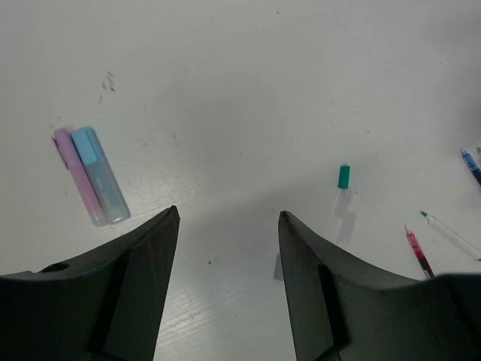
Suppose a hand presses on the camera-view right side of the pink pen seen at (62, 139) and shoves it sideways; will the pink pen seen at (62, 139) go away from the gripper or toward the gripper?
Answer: away from the gripper
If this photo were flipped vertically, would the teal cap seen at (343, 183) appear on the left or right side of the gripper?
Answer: right
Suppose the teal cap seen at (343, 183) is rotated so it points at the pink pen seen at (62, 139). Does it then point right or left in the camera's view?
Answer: left
